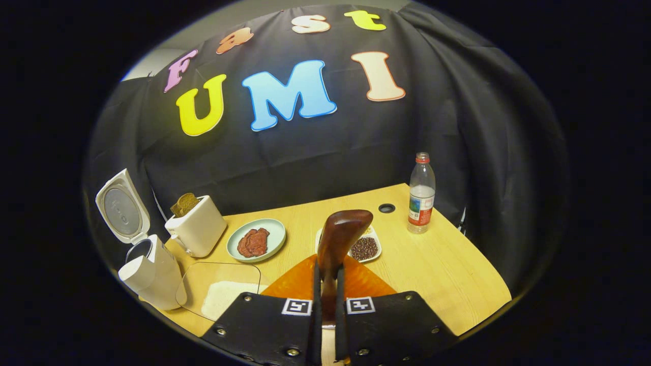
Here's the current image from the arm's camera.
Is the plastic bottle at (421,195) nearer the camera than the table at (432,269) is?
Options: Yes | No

No

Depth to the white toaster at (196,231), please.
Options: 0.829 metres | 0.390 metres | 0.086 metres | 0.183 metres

0.390 metres

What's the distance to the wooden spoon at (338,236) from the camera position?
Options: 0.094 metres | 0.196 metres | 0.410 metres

0.094 metres

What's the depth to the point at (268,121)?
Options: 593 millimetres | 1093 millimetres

593 millimetres

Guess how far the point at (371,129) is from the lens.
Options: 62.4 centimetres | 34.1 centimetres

62.4 centimetres

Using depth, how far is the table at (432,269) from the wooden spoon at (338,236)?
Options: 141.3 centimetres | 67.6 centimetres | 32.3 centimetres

32.3 centimetres

